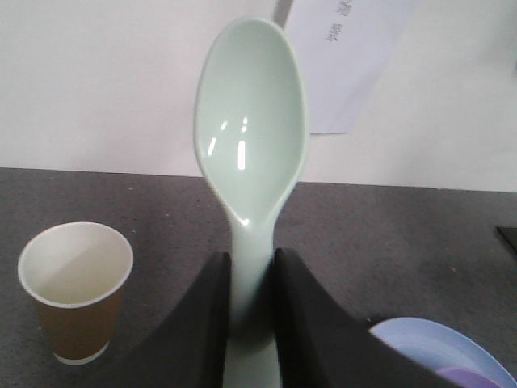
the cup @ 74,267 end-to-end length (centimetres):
12
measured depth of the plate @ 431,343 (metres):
0.49
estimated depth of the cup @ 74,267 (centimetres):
37
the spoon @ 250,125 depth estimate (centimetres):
13
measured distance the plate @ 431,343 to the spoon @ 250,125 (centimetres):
48
